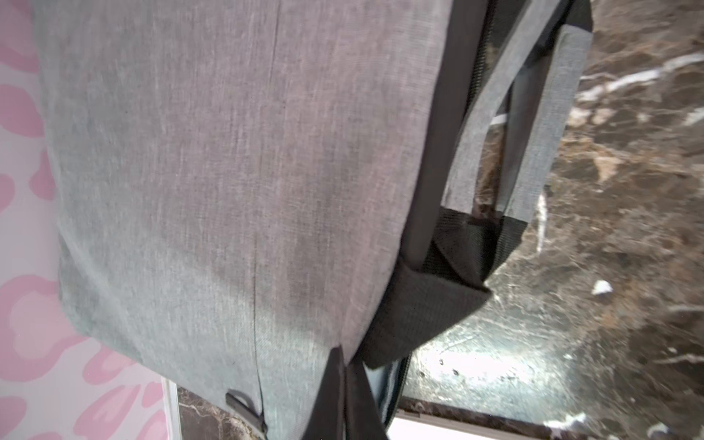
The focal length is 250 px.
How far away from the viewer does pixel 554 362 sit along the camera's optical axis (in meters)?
0.178

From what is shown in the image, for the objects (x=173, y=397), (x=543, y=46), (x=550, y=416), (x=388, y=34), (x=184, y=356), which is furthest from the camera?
(x=173, y=397)

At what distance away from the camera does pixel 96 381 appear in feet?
0.882

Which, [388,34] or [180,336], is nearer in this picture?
[388,34]

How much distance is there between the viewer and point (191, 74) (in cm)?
11.8

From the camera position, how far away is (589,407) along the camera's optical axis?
177mm

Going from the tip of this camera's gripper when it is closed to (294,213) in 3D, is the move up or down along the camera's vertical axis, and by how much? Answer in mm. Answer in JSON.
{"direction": "up", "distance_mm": 53}

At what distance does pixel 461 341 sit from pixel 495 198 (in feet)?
0.348

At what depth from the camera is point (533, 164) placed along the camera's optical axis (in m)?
0.142

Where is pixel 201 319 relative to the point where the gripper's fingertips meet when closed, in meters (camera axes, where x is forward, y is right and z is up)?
(0.040, -0.078, -0.001)

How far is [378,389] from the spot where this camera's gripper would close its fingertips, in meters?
0.024

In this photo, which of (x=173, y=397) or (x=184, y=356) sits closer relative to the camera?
(x=184, y=356)

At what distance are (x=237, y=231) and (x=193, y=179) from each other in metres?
0.035

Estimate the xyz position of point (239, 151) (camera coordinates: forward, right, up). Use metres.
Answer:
(0.112, -0.048, 0.029)

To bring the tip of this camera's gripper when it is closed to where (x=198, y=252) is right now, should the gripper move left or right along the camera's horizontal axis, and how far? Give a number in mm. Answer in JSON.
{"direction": "left", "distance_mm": 75}

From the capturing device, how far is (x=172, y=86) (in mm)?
123

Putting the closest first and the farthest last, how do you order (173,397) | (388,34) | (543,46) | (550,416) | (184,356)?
(388,34) → (543,46) → (184,356) → (550,416) → (173,397)

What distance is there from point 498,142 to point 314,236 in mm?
145

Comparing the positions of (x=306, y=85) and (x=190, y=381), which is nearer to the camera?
(x=306, y=85)

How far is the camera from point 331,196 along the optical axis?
95mm

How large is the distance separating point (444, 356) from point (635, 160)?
174 millimetres

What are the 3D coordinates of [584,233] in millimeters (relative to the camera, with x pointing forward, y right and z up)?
(162, 159, -8)

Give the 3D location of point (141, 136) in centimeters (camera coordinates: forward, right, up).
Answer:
(13.4, -11.0, 4.2)

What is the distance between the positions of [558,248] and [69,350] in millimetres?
440

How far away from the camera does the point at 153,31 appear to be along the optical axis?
0.124 m

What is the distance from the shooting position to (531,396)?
0.185m

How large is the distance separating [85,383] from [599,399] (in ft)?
1.529
